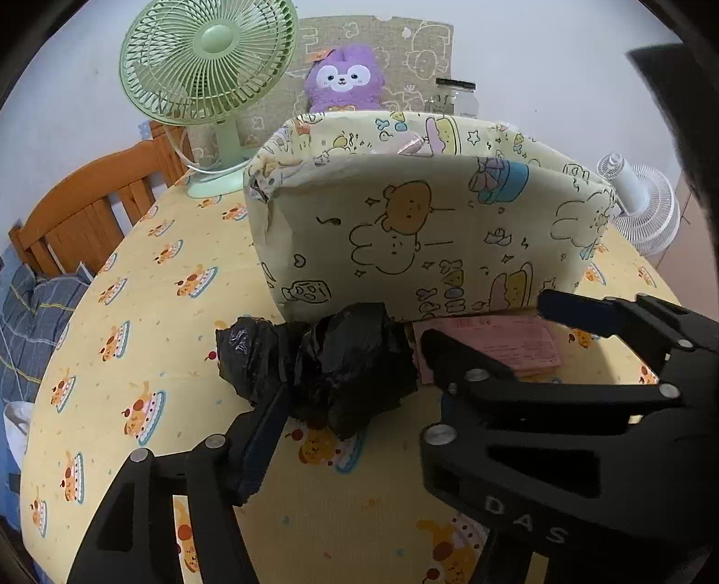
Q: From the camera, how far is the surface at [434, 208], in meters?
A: Close to 0.106 meters.
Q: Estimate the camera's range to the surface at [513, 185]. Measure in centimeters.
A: That's 9.9 centimeters.
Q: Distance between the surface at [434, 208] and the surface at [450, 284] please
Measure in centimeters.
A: 4.7 centimeters or so.
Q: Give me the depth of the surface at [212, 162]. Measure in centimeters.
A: 36.1 centimeters, roughly.
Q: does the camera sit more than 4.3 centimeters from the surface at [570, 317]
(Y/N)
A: Y
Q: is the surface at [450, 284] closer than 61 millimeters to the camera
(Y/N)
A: N
